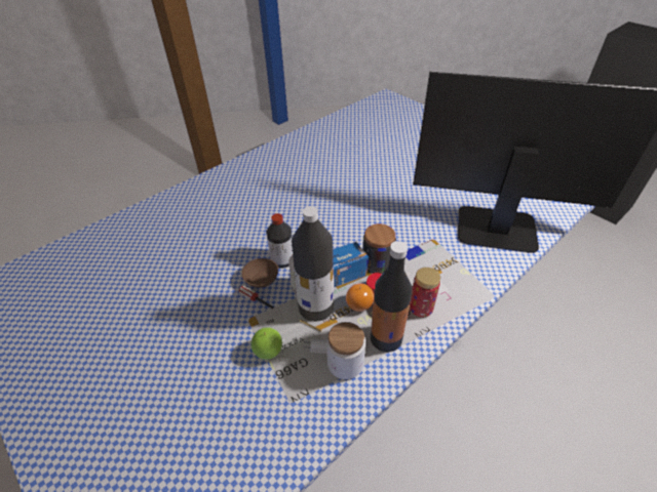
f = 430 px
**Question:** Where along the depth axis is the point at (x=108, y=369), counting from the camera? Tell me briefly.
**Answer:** 963 mm.

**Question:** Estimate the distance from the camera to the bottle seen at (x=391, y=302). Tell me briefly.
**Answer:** Depth: 854 mm.

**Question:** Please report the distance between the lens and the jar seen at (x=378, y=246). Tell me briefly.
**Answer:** Close to 1082 mm.

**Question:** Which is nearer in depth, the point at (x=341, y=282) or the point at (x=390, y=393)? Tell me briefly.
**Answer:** Pretty sure it's the point at (x=390, y=393).

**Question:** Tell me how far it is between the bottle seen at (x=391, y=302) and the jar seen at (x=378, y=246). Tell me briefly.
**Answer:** approx 254 mm

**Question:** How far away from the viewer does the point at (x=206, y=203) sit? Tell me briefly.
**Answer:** Somewhere near 1375 mm.

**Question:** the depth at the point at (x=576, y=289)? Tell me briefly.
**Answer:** Approximately 2094 mm.

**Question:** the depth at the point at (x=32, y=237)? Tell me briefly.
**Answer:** 2424 mm from the camera.

